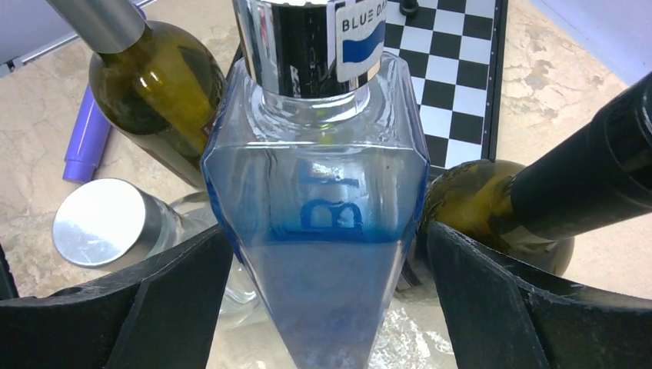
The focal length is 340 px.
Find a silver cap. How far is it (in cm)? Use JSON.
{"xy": [311, 41], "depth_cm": 6.5}
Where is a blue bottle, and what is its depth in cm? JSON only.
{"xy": [315, 157], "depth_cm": 8.5}
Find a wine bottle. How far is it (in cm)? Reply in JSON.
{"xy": [154, 73], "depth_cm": 17.4}
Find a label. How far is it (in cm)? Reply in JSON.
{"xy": [354, 38], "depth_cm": 6.7}
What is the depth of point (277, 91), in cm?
7.6
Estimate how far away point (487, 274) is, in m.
0.089
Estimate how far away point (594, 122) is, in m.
0.083
